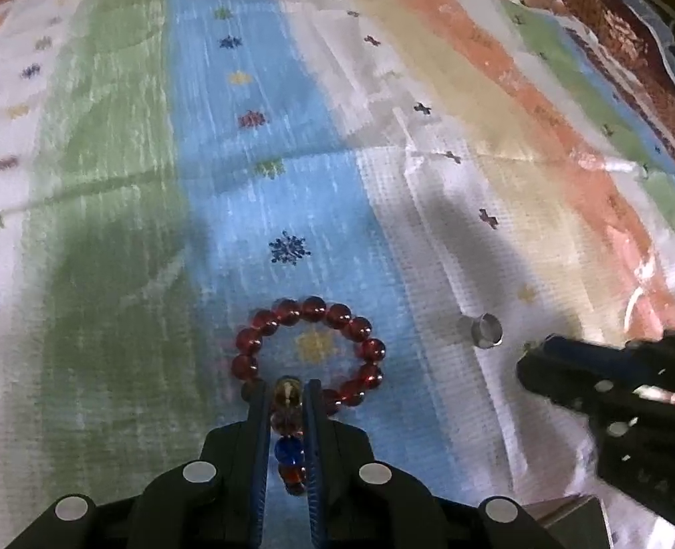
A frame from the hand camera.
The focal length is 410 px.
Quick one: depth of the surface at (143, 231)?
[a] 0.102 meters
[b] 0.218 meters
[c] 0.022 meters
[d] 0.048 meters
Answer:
b
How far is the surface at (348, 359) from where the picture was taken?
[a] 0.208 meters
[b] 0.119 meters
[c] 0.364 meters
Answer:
a
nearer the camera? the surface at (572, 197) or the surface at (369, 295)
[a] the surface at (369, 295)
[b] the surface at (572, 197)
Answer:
a
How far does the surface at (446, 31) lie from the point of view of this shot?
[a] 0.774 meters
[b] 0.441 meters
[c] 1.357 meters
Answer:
b
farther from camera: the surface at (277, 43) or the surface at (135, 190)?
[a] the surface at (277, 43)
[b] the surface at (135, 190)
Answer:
a
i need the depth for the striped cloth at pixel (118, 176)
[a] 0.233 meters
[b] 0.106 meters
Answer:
a
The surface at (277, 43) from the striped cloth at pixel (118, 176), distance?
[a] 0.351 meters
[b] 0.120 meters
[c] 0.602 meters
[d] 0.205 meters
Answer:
d
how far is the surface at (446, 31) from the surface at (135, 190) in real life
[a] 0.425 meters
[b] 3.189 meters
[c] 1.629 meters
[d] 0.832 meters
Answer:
a
